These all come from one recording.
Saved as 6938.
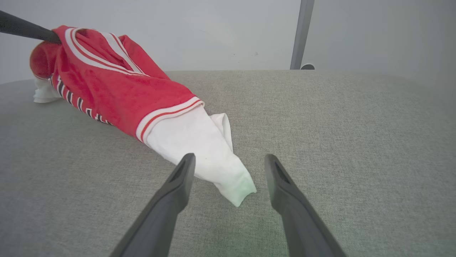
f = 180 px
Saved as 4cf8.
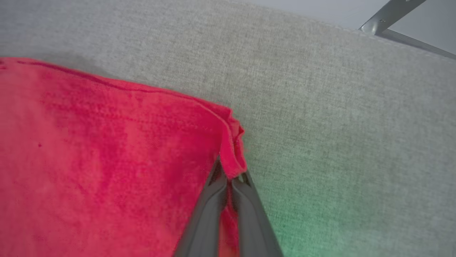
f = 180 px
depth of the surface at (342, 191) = 12 centimetres
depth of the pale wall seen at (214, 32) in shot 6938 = 48 centimetres
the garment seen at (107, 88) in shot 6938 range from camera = 21 centimetres
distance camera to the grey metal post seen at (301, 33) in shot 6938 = 48 centimetres
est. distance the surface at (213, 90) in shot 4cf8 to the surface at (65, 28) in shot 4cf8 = 14 centimetres
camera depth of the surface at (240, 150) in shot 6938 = 19 centimetres
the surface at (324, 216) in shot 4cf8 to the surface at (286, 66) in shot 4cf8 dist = 11 centimetres
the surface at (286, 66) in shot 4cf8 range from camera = 13 centimetres
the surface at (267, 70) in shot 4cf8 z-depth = 14 centimetres
